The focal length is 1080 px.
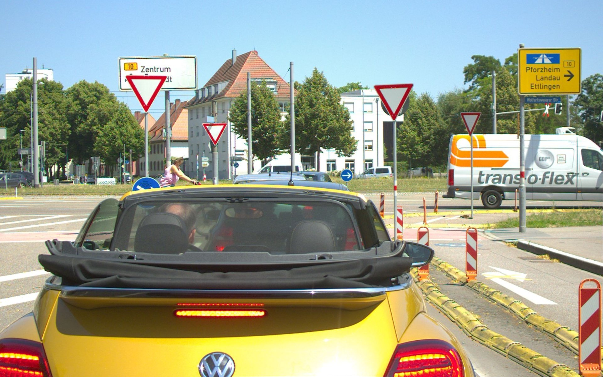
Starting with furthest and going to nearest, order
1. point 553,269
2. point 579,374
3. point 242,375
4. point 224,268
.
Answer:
point 553,269
point 579,374
point 224,268
point 242,375

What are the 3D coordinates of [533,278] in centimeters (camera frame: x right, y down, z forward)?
(339, 135, 1558)

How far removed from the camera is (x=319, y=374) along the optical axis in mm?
3374

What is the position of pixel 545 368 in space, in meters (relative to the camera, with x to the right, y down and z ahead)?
(1.86, 1.38, 8.12)

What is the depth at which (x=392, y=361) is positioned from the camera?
345cm

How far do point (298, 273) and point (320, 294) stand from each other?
173 mm

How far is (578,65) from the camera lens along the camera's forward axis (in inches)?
1006

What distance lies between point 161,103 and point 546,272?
8.57 metres

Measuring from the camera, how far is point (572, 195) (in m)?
37.4

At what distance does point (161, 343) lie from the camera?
3.42 m

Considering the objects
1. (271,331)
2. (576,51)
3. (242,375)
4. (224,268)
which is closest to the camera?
(242,375)

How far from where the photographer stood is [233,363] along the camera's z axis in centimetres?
338

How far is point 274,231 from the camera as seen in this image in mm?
4646

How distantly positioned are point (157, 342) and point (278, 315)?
0.42 m

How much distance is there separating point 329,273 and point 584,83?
22.9 metres

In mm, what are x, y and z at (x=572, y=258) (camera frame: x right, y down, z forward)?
(4649, 1249, 18321)

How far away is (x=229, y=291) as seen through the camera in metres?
3.64

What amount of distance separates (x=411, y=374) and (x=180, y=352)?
757 mm

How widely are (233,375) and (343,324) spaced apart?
0.40m

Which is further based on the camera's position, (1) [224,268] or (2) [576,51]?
(2) [576,51]

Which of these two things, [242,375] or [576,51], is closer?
[242,375]

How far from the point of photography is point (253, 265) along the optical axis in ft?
15.2

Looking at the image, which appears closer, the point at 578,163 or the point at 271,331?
the point at 271,331
